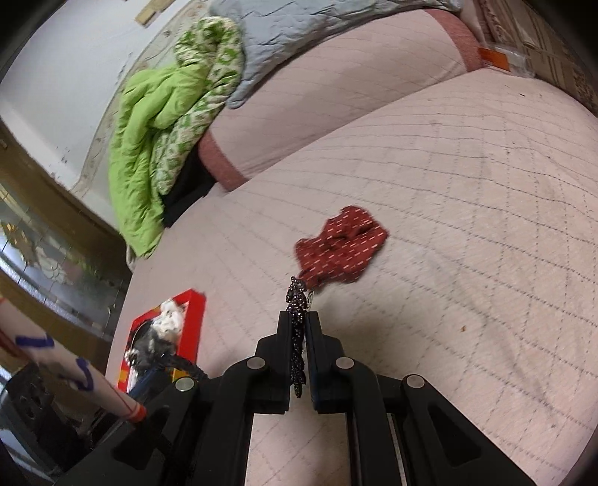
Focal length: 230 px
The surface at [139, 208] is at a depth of 619 millimeters.
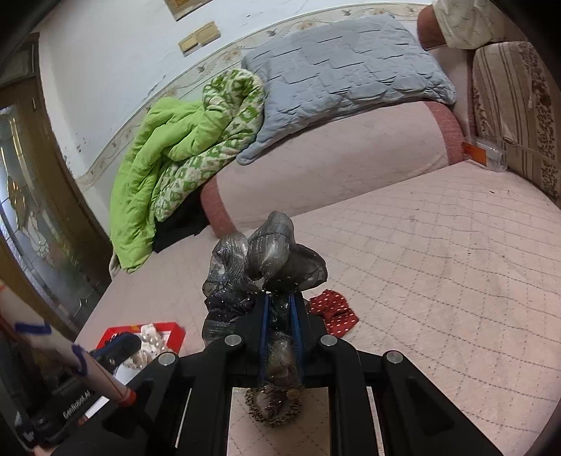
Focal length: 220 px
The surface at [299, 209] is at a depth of 548 millimeters.
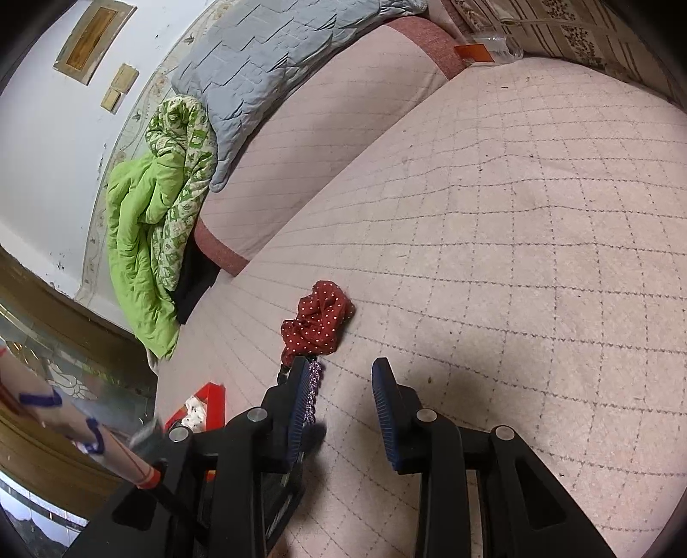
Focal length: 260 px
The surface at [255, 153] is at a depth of 482 millimeters.
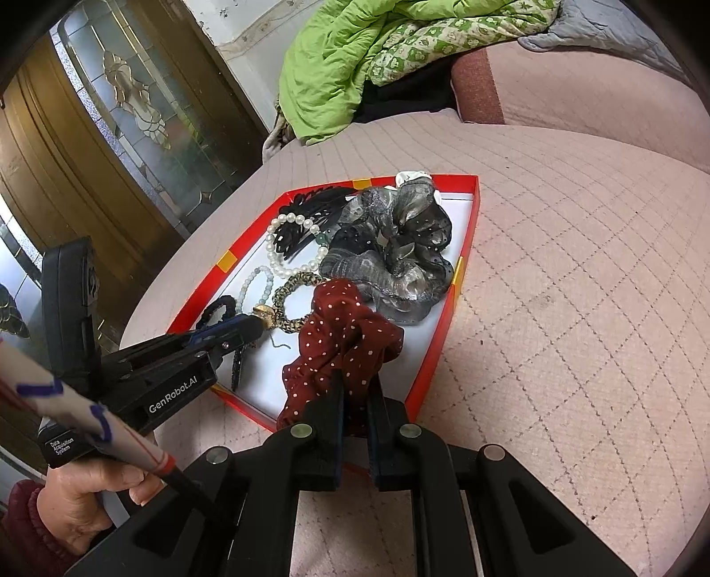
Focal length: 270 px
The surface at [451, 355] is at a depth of 161 millimeters.
